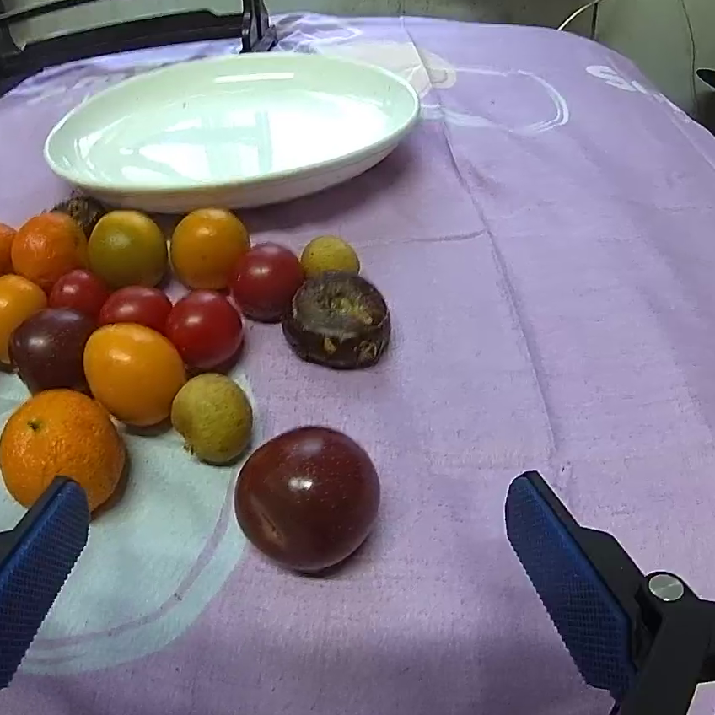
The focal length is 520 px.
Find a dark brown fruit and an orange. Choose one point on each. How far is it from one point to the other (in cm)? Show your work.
Dark brown fruit: at (308, 494), depth ≈ 12.8 cm
Orange: at (60, 433), depth ≈ 14.8 cm
Gap in the image plane ≈ 7.7 cm
Depth gap = 14.8 - 12.8 = 2.0 cm
Distance = sqrt(gap in the image plane^2 + depth gap^2) = sqrt(7.7^2 + 2.0^2) = 8.0 cm
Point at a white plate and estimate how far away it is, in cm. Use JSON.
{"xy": [233, 129], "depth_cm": 36.0}
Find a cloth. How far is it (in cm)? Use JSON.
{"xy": [613, 319], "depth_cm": 20.6}
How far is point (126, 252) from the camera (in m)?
0.220
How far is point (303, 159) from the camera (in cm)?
31.6
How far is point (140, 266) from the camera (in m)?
0.222
